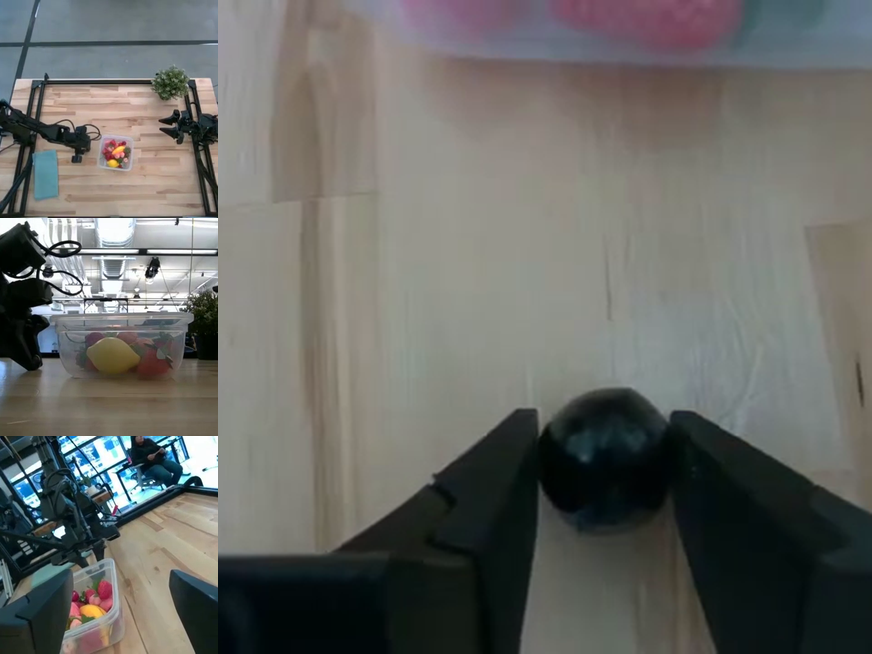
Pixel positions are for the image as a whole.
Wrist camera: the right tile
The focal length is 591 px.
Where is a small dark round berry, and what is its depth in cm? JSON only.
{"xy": [603, 462], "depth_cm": 9.8}
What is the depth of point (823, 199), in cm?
12.3
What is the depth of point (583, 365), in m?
0.116
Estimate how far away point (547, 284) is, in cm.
12.0
